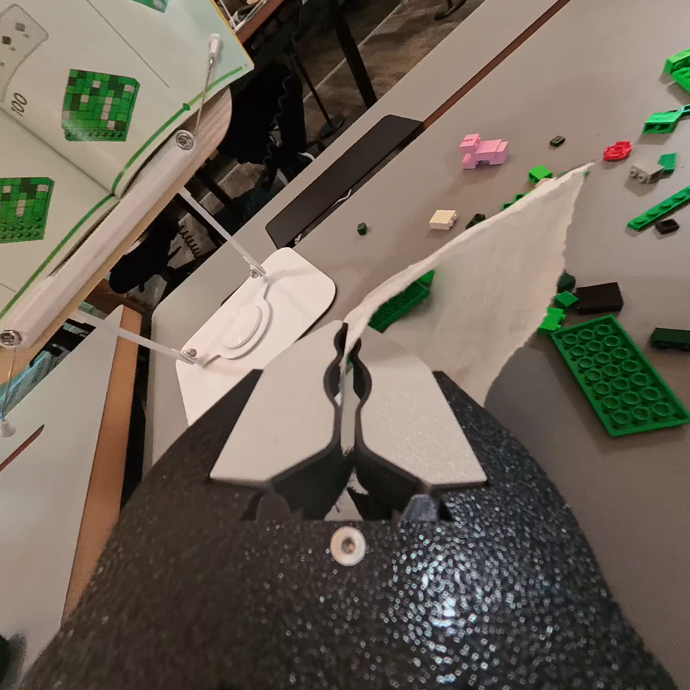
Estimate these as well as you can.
Check which of the open instruction booklet near (74, 112) and the torn white paper sheet near (504, 291) is farther from the camera. Answer in JSON.

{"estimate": "open instruction booklet"}

I want to know how far the green studded plate near (616, 373) is from the camera. Use millimetres. Answer in JSON.

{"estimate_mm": 154}

Which is closer to where the photo was taken from, the surface at (328, 30) or the surface at (371, 404)? Answer in JSON.

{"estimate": "surface at (371, 404)"}

Measure the surface at (328, 30) to the torn white paper sheet near (504, 291), straight line. Use millimetres. Answer in JSON.

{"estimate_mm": 5293}

Estimate how far from the lens the surface at (495, 483) is. Use millimetres. Answer in JSON.

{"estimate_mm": 63}

Compare the depth of the surface at (32, 653) and the surface at (401, 398); which is closer to the camera? Answer in JSON.

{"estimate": "surface at (401, 398)"}

how far away is the open instruction booklet near (74, 112) from the green studded plate near (616, 373)
Use millimetres. Answer in JSON.

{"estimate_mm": 366}

What's the distance from my viewpoint to the surface at (355, 102) in millimetres? Answer in JSON.

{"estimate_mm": 2404}

